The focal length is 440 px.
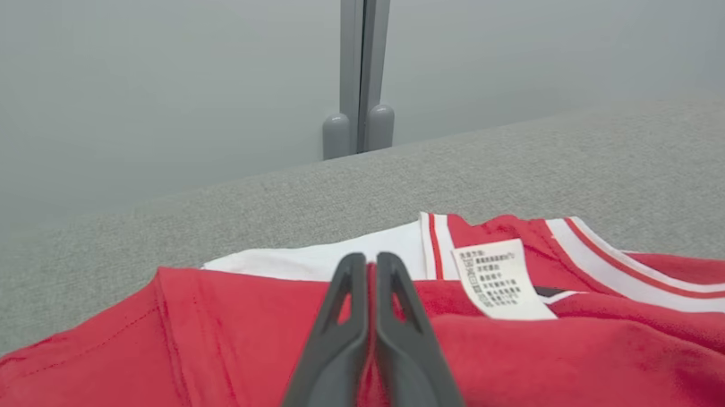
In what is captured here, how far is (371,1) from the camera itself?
0.53 meters

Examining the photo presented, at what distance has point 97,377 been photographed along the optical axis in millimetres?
181

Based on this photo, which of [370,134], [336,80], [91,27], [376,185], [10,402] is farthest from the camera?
[370,134]

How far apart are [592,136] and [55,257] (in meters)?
0.39

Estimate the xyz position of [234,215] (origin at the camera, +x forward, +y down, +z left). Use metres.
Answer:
(0.280, 0.008, 0.080)

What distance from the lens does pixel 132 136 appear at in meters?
0.52

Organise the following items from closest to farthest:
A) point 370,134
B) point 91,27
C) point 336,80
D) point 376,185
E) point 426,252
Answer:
point 426,252
point 376,185
point 91,27
point 336,80
point 370,134

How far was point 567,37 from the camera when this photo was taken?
26.26 inches

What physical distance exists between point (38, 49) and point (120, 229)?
0.28 m

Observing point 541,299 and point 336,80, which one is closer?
point 541,299

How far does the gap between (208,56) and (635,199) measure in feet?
1.43

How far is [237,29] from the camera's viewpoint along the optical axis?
0.49 m

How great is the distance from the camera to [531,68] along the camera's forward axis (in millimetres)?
683

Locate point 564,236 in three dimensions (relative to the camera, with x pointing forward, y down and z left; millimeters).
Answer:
(243, 19, -114)

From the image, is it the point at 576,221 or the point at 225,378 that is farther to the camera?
the point at 576,221

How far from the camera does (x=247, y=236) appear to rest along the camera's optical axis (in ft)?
0.86

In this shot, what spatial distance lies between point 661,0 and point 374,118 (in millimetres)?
497

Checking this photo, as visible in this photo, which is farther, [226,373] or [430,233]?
[430,233]

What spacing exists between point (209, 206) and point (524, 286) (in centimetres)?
20.0

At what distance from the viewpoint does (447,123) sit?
69.7 cm

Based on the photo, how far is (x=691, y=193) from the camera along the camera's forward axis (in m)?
0.29

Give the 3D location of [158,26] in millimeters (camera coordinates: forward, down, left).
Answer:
(462, -178, 205)

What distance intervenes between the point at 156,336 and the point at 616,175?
306mm
